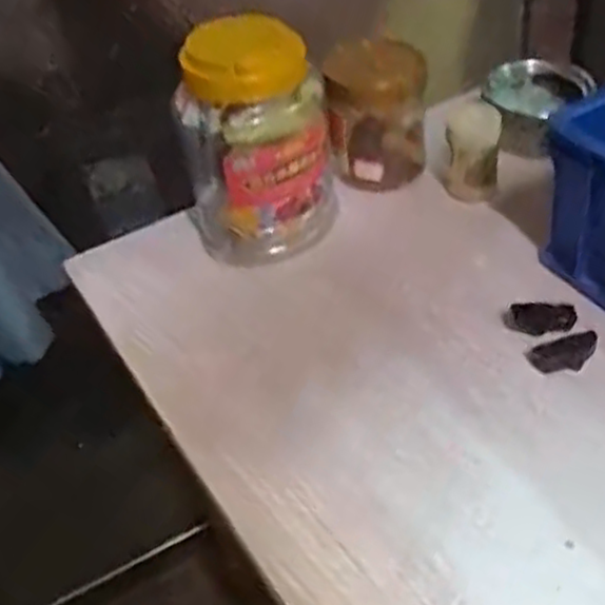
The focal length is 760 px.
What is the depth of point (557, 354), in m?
0.52
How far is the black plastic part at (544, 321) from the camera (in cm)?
54.6
